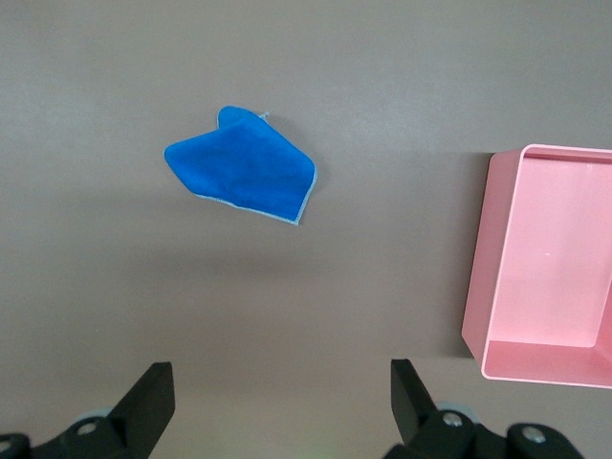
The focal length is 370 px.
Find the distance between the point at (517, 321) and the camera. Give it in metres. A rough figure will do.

0.59 m

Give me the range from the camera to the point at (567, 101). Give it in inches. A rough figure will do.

21 in

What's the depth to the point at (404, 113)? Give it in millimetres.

535 mm

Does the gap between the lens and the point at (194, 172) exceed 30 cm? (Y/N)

Y

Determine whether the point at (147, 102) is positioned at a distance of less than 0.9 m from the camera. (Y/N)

Y

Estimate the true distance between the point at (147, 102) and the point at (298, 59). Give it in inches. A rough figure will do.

9 in

